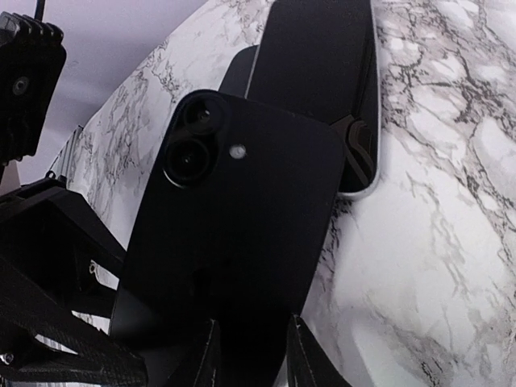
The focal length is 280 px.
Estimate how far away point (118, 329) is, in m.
0.096
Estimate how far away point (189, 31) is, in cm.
30.4
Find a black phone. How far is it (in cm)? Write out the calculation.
Location: (228, 235)
Endpoints: (135, 224), (313, 275)
Apparent size = √((313 - 135)² + (275 - 224)²) = 185 px
Real size ≈ 6.9 cm
Depth = focal length · real size / apparent size = 280 · 6.9 / 185 = 10.4 cm
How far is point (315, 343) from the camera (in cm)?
7.4
